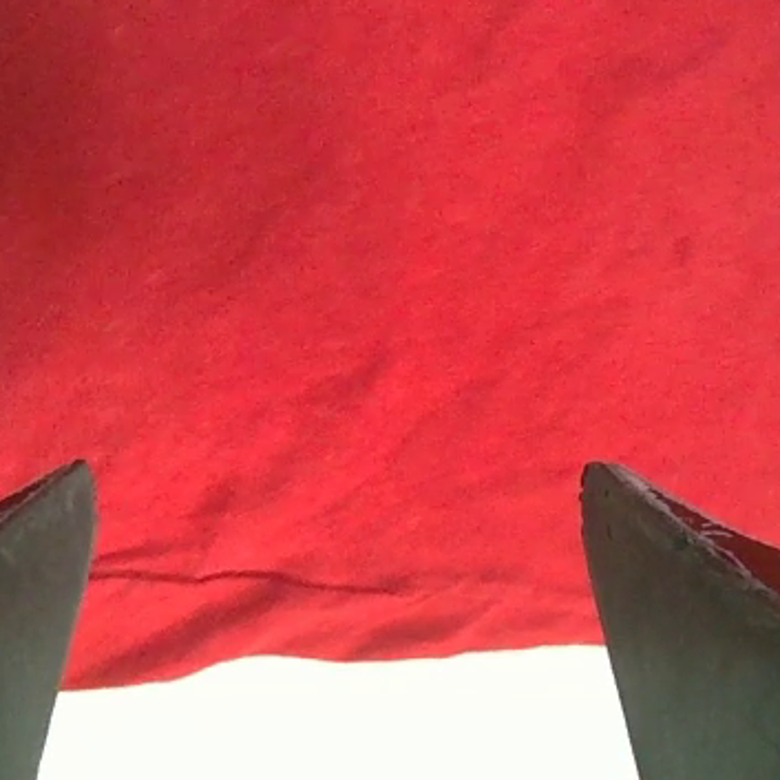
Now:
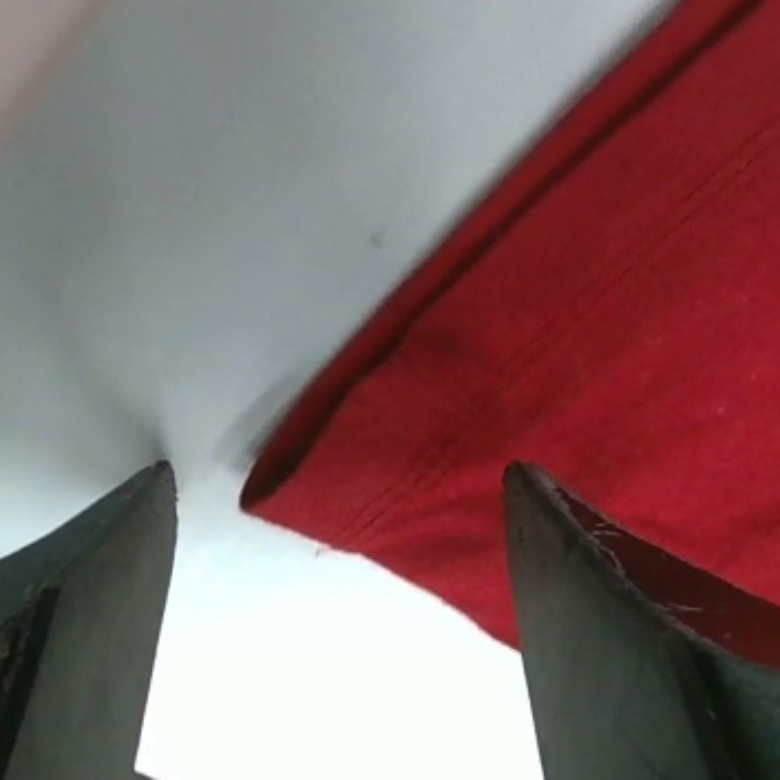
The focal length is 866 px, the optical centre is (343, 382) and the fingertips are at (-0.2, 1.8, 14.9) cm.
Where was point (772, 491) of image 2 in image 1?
[200, 479]
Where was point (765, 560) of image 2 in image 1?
[238, 533]
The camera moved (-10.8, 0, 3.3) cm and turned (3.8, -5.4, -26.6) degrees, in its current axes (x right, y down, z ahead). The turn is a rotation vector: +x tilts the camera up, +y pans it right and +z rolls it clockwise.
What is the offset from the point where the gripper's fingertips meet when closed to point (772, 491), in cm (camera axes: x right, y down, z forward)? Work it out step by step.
Match in image 1: (200, 479)
Lens distortion: small
With the camera's turn undone = (200, 479) rotated by (-3.8, 5.4, 26.6) degrees = (238, 478)
Parallax in x = 238 - 772 = -534 px
Pixels from centre = 238 - 343 = -105 px
Depth = (focal length * move right - pixels from centre * move ahead) / parallax = (866 * (-10.8) - (-105) * 3.3) / (-534) = (-9352.8 - (-346.5)) / (-534) = -9006.3 / (-534) = 16.9 cm
Right of the camera = (x - centre x) * depth / focal length = (772 - 343) * 16.9 / 866 = 8.4 cm
Down from the camera = (y - centre y) * depth / focal length = (491 - 382) * 16.9 / 866 = 2.1 cm
From the fingertips = (right, down, depth) - fingertips = (8.4, 2.1, 16.9) - (-0.2, 1.8, 14.9) = (8.6, 0.3, 2.0) cm
Between the fingers? no
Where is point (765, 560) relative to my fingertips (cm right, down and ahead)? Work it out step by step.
Match in image 1: (238, 533)
Lens distortion: small
With the camera's turn undone = (238, 533) rotated by (-3.8, 5.4, 26.6) degrees = (247, 544)
Parallax in x = 247 - 765 = -518 px
Pixels from centre = 247 - 343 = -96 px
Depth = (focal length * move right - pixels from centre * move ahead) / parallax = (866 * (-10.8) - (-96) * 3.3) / (-518) = (-9352.8 - (-316.8)) / (-518) = -9036 / (-518) = 17.4 cm
Right of the camera = (x - centre x) * depth / focal length = (765 - 343) * 17.4 / 866 = 8.5 cm
Down from the camera = (y - centre y) * depth / focal length = (560 - 382) * 17.4 / 866 = 3.6 cm
From the fingertips = (right, down, depth) - fingertips = (8.5, 3.6, 17.4) - (-0.2, 1.8, 14.9) = (8.7, 1.8, 2.5) cm
Between the fingers? no
